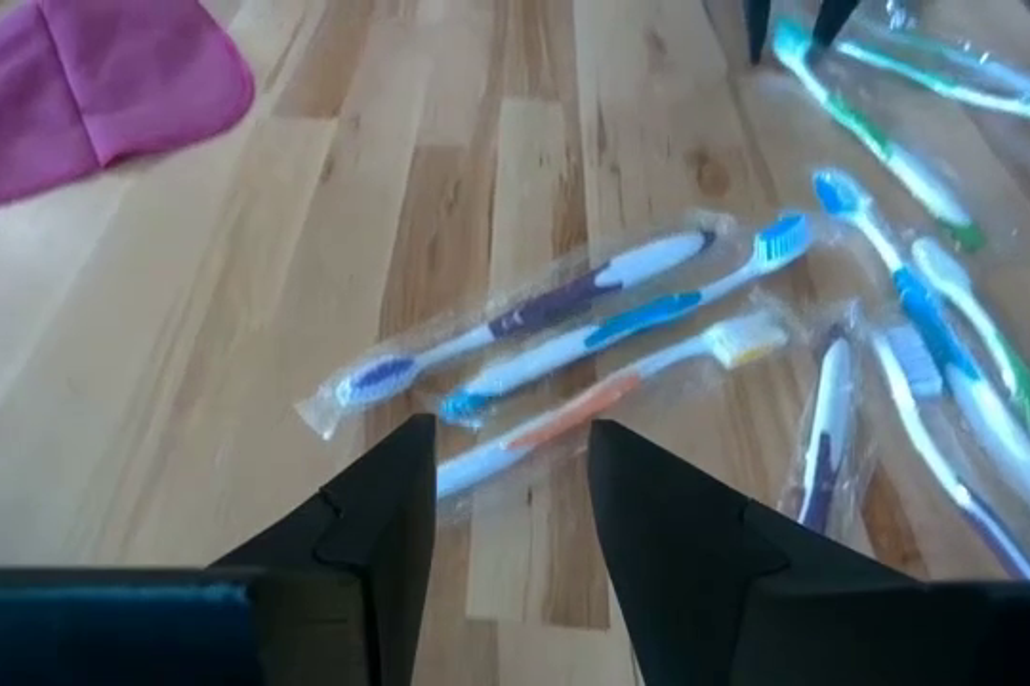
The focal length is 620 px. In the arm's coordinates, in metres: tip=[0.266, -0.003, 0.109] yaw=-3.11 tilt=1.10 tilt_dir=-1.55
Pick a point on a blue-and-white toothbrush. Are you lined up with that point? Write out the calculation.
Blue-and-white toothbrush: pixel (845, 199)
Where the gripper would land, going straight down: (486, 639)
Offset right in the picture ≈ 0.173 m
Offset up in the picture ≈ 0.185 m
Picture right, in the arm's axes = (cos(yaw), sin(yaw)) = (cos(-3.11), sin(-3.11)) = (-1.000, -0.032)
Picture up, in the arm's axes = (-sin(yaw), cos(yaw)) = (0.032, -1.000)
Move = offset right · picture right + offset up · picture up = 0.173 · (-1.000, -0.032) + 0.185 · (0.032, -1.000) = (-0.167, -0.191) m
New position = tip + move = (0.266, -0.003) + (-0.167, -0.191) = (0.099, -0.194) m
Distance to move = √((-0.167)² + (-0.191)²) = 0.254 m
Lined up (within 0.02 m)? 0.254 ≥ 0.02, so no
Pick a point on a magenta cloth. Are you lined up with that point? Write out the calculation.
Magenta cloth: pixel (96, 82)
Where the gripper would land, going straight down: (486, 639)
Offset right in the picture ≈ -0.210 m
Offset up in the picture ≈ 0.279 m
Picture right, in the arm's axes = (cos(yaw), sin(yaw)) = (cos(-3.11), sin(-3.11)) = (-1.000, -0.032)
Picture up, in the arm's axes = (-sin(yaw), cos(yaw)) = (0.032, -1.000)
Move = offset right · picture right + offset up · picture up = -0.210 · (-1.000, -0.032) + 0.279 · (0.032, -1.000) = (0.219, -0.272) m
New position = tip + move = (0.266, -0.003) + (0.219, -0.272) = (0.485, -0.275) m
Distance to move = √(0.219² + (-0.272)²) = 0.349 m
Lined up (within 0.02 m)? 0.349 ≥ 0.02, so no
